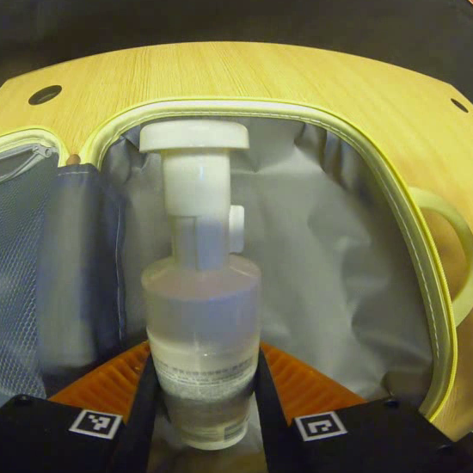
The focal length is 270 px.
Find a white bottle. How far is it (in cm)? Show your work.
Location: (199, 283)
Endpoints: (143, 285), (259, 283)
Span in the image = sqrt((259 - 143)^2 + (285 - 283)^2) = 116 px
Real span: about 4.1 cm
Depth = focal length * real span / span in the image = 270 * 4.1 / 116 = 9.5 cm
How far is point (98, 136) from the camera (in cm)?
18.7
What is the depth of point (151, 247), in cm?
20.6
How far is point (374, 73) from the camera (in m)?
0.390
